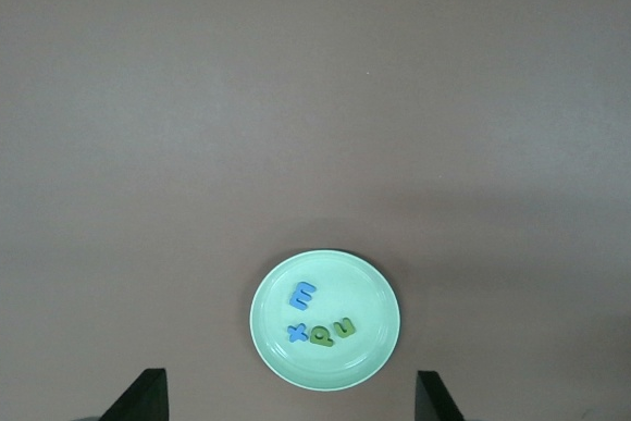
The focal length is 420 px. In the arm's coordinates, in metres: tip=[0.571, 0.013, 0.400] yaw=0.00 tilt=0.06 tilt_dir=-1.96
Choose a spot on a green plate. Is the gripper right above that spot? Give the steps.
Green plate: at (325, 307)
Going straight down, the gripper lands at: (317, 237)
Error right in the image ≈ 0.010 m
Error up in the image ≈ -0.097 m
Image right, in the arm's axes = (cos(yaw), sin(yaw)) = (cos(0.00), sin(0.00)) = (1.000, 0.000)
Image up, in the arm's axes = (-sin(yaw), cos(yaw)) = (0.000, 1.000)
Move = error right · image right + error up · image up = 0.010 · (1.000, 0.000) + (-0.097) · (0.000, 1.000) = (0.010, -0.097) m
Goal = tip + move = (0.571, 0.013) + (0.010, -0.097) = (0.581, -0.084) m
Distance to move = √(0.010² + (-0.097)²) = 0.098 m
Lined up (within 0.02 m)? 0.098 ≥ 0.02, so no
